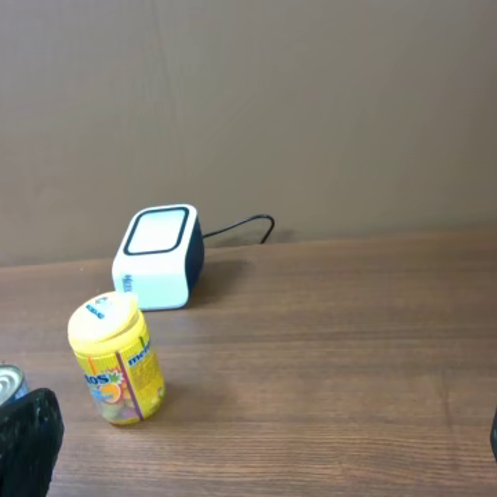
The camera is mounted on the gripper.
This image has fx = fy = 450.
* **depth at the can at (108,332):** 32.6 cm
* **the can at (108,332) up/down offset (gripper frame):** down by 12.1 cm
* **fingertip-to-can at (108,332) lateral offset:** left by 12.5 cm
